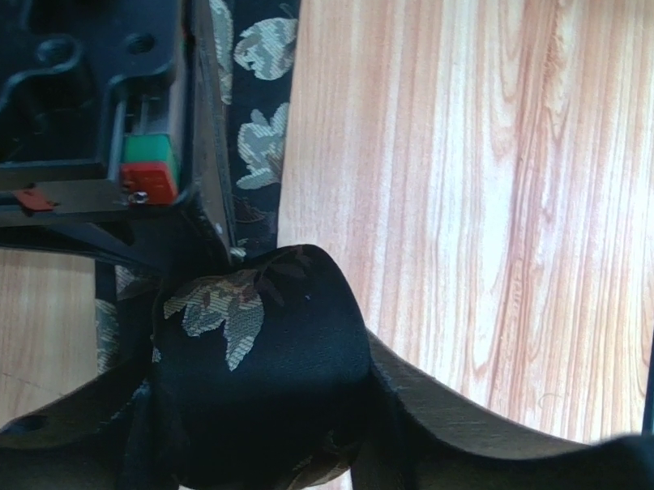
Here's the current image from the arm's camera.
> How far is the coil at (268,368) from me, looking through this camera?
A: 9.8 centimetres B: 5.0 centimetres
A
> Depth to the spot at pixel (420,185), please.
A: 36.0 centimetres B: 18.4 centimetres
B
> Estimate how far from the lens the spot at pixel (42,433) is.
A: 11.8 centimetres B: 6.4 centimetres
B
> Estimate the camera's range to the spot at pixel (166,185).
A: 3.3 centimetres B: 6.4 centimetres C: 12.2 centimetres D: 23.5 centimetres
B
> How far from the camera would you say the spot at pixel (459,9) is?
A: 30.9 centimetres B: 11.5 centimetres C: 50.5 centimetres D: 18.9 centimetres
D
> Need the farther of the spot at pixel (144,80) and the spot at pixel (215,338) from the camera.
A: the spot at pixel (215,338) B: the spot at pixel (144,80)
A
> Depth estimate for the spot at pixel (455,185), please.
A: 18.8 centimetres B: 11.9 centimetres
A
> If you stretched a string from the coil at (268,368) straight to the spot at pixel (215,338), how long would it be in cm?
1.2 centimetres.
